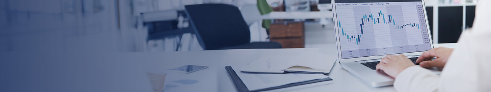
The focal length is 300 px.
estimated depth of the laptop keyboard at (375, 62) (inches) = 34
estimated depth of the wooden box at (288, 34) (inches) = 128
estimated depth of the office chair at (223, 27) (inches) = 77
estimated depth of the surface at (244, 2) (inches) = 128
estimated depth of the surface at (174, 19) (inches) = 127
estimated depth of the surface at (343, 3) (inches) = 37
